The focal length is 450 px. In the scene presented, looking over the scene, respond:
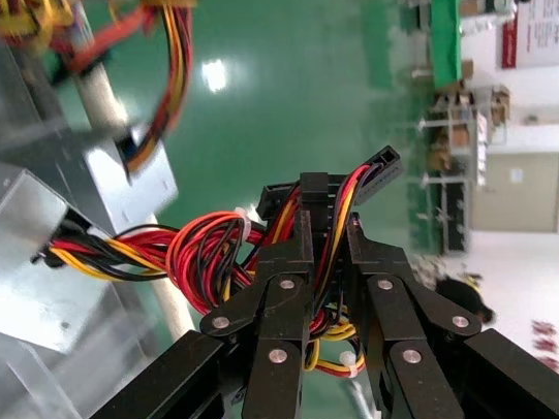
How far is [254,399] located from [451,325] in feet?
0.152

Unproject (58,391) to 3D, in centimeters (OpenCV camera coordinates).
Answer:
(-20.8, 17.2, 42.5)

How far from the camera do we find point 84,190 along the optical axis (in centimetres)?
29.2

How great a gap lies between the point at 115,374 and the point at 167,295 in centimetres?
9.8

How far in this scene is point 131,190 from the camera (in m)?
0.323

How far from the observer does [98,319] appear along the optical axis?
46.4 centimetres

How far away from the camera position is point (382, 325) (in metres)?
0.094

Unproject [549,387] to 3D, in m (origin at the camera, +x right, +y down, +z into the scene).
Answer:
(0.048, 0.032, 0.077)

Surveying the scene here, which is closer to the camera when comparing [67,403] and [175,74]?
[175,74]

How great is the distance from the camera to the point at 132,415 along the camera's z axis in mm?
76

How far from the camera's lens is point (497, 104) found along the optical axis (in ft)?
16.343

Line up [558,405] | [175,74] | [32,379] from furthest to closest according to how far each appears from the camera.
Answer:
[32,379] > [175,74] > [558,405]

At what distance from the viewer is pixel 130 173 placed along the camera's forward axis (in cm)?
32.0

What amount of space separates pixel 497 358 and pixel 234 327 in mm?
54

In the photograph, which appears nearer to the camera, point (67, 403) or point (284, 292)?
point (284, 292)

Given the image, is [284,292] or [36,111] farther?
[36,111]

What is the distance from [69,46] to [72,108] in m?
0.188

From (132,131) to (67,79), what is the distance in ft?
0.215

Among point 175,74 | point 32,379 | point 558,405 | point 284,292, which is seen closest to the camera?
point 558,405

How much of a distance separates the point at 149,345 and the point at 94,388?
7.7 cm

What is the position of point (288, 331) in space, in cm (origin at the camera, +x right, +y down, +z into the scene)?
(0.2, 2.6, 9.4)

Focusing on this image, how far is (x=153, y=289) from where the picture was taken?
0.517 meters

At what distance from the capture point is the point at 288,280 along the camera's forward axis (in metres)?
0.116
